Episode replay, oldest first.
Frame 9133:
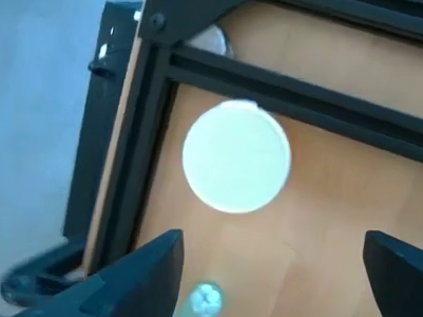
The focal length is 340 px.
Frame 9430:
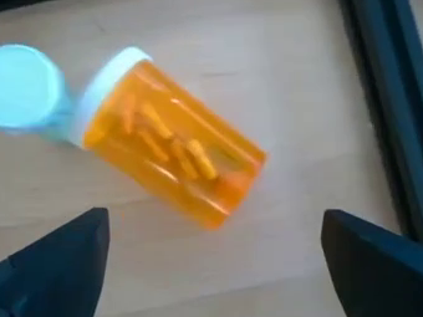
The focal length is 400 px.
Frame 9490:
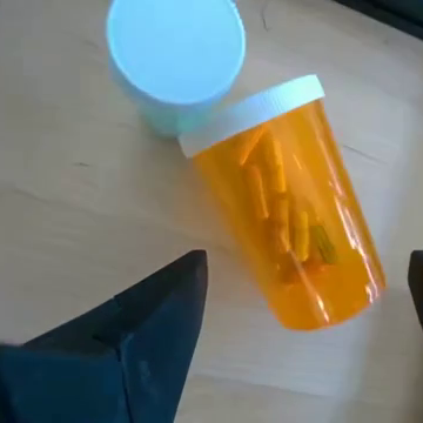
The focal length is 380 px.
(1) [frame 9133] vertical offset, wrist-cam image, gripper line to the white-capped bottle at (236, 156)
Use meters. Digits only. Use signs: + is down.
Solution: -0.017
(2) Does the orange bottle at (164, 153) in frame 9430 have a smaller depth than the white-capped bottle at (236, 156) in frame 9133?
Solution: no
